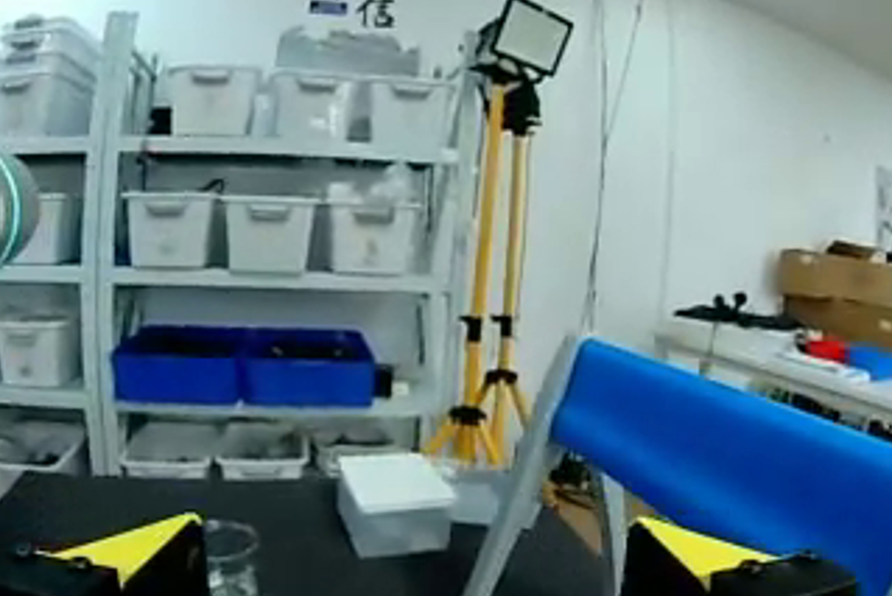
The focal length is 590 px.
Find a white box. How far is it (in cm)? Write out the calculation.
Position in the image: (269, 225)
Opposite edges: (227, 235), (308, 235)
Size in the image = 308 - 227 = 81 px
Real size: about 24.8 cm
Depth = focal length * real size / size in the image = 590 * 24.8 / 81 = 180.6 cm
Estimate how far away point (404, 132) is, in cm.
184.9
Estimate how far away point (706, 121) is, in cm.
272.9
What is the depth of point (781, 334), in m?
1.92
